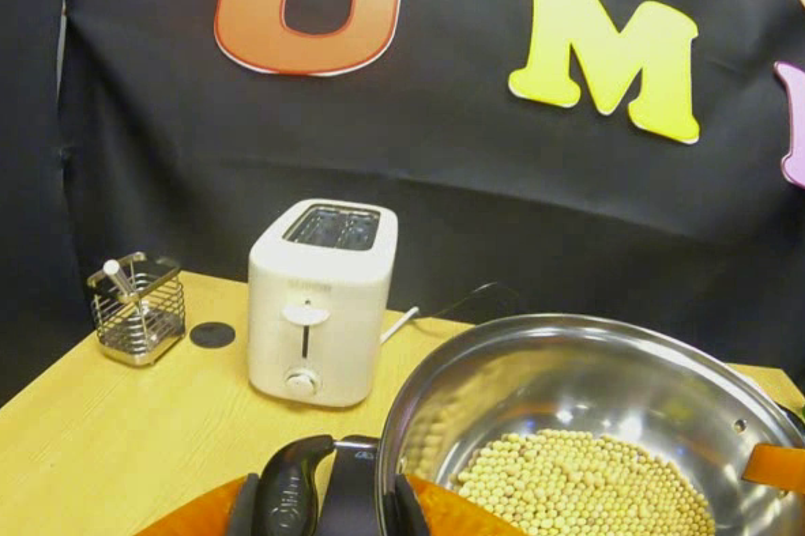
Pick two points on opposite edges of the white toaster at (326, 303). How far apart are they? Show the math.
Real size ≈ 11.6 cm
Opposite edges: (249, 294), (384, 310)
Size in the image = √((384 - 249)² + (310 - 294)²) = 136 px
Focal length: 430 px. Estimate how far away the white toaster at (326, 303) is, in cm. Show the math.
Depth = focal length · real size / size in the image = 430 · 11.6 / 136 = 36.7 cm
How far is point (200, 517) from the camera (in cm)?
10.8
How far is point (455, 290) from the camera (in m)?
0.698
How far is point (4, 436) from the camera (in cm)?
27.9
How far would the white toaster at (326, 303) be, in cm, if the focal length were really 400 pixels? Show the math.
Depth = focal length · real size / size in the image = 400 · 11.6 / 136 = 34.1 cm
